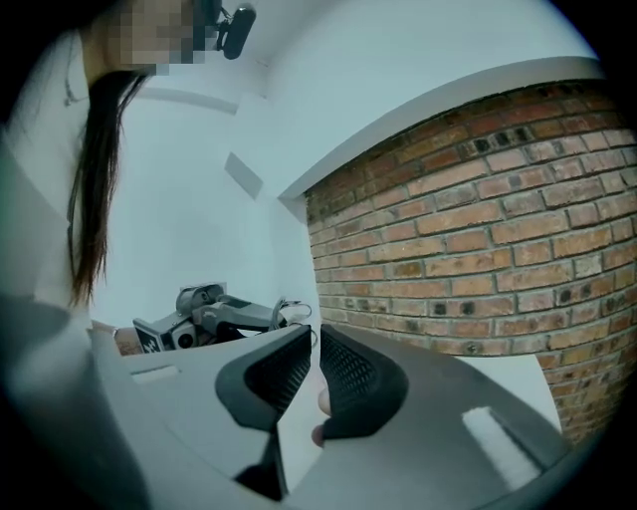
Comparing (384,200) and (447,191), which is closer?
(447,191)

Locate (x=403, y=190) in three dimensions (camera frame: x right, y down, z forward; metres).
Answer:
(0.270, -0.198, 0.425)

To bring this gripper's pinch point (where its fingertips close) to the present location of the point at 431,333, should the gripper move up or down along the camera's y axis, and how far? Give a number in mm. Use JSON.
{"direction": "down", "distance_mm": 190}

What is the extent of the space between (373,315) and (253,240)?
571mm

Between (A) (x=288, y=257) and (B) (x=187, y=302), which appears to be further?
(A) (x=288, y=257)

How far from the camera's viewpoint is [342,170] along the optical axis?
1.935 ft

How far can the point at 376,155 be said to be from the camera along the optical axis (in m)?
0.48

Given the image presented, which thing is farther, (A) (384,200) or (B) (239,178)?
(B) (239,178)

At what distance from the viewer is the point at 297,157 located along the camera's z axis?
21.44 inches

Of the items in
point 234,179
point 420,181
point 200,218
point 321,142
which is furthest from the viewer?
point 234,179

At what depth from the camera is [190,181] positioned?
494 mm

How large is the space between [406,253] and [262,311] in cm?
43.1

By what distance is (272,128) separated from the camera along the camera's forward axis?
0.64m

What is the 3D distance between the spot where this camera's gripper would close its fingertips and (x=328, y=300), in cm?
60.1

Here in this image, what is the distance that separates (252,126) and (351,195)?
0.73 meters

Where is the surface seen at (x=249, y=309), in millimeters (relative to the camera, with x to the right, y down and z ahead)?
(-86, 70, 168)

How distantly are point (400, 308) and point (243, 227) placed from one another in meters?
0.68

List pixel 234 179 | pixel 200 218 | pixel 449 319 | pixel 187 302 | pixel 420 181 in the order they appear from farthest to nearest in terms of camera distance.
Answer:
pixel 234 179 > pixel 200 218 > pixel 420 181 > pixel 449 319 > pixel 187 302

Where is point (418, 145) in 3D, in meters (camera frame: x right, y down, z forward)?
(0.321, -0.345, 0.373)

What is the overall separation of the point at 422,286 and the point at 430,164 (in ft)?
1.22

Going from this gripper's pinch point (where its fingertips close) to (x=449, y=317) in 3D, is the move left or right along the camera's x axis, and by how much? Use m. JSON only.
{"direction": "right", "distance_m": 0.375}

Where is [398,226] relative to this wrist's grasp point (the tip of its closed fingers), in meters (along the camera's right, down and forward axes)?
(0.260, -0.136, 0.336)

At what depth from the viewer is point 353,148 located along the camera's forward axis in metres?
0.44

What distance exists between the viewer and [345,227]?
0.59 m

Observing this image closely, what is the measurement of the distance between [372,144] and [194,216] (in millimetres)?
725

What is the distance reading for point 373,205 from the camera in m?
0.50

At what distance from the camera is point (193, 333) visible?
144 mm
